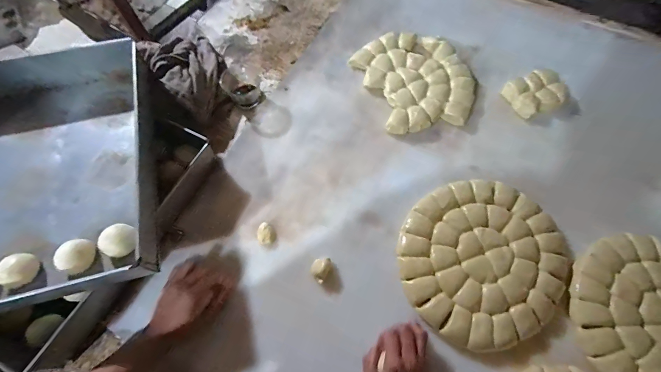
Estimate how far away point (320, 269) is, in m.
0.51
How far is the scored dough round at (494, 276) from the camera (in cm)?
52.4
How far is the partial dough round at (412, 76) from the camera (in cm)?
68.4
